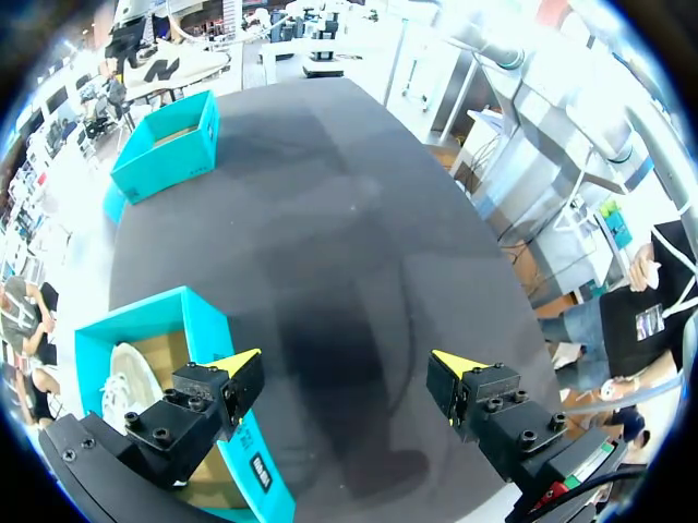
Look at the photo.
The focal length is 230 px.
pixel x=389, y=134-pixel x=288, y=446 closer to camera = pixel x=288, y=446
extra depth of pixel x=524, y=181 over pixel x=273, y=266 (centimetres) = 17.1
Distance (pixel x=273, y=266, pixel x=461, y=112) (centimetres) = 229.8
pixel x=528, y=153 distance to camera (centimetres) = 52.2
